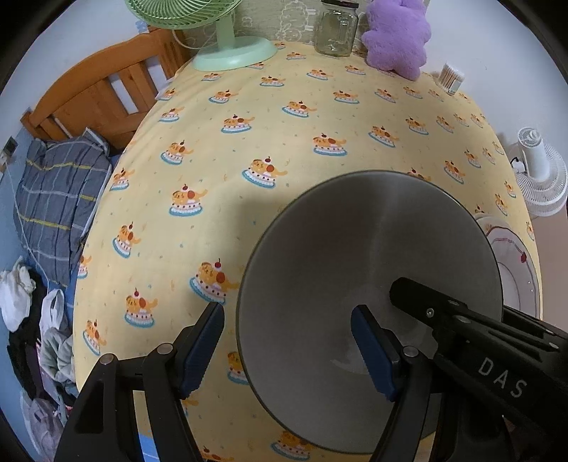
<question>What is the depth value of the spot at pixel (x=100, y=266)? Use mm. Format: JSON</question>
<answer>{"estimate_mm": 176}</answer>
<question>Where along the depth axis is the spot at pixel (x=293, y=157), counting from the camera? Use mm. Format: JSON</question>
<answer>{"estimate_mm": 217}</answer>
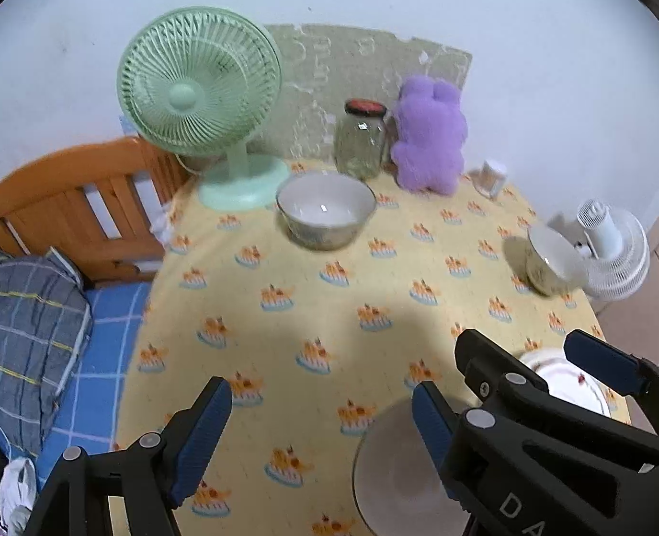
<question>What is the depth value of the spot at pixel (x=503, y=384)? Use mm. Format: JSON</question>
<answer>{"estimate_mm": 69}</answer>
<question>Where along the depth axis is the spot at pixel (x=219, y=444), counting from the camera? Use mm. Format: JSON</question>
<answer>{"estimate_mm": 225}</answer>
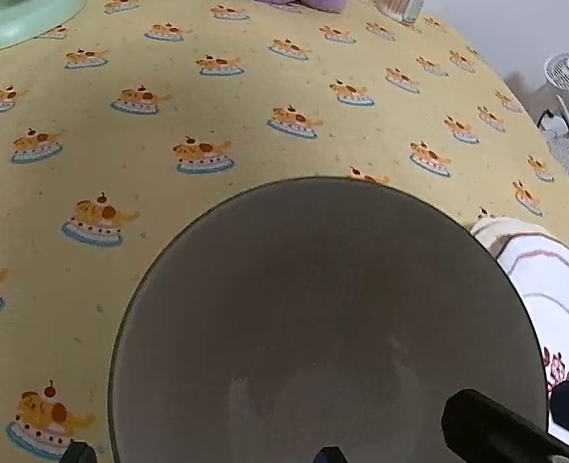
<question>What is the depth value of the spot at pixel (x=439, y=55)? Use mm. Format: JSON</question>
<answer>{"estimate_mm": 483}</answer>
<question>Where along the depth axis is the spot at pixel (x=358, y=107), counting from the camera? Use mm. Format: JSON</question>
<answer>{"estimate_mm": 348}</answer>
